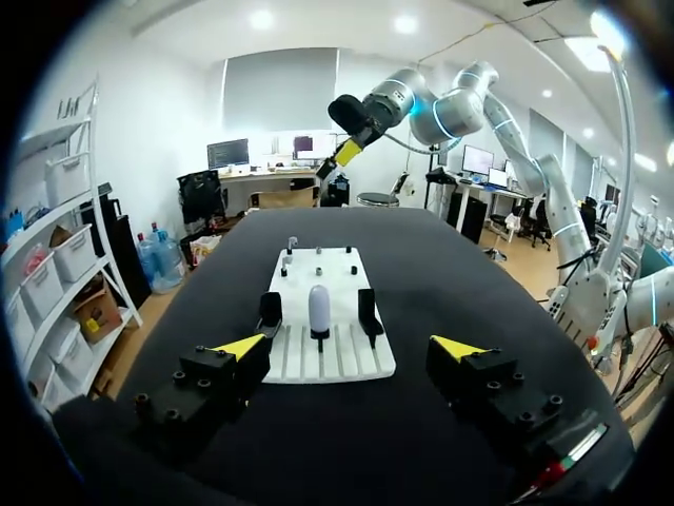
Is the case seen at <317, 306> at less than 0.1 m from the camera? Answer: Nope
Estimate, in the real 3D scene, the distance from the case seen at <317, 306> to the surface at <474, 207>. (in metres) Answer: 2.57
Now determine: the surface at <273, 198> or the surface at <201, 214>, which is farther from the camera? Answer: surface at <201, 214>
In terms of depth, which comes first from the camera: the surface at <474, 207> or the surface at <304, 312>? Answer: surface at <304, 312>
